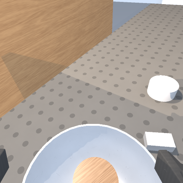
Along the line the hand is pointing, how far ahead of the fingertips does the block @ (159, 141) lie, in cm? Roughly 11.1 cm.
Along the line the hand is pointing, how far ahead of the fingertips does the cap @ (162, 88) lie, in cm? Roughly 20.8 cm.
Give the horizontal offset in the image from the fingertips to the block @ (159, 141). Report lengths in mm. Something like 124 mm to the right.
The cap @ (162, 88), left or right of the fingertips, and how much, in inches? Approximately 6.7 in to the right.
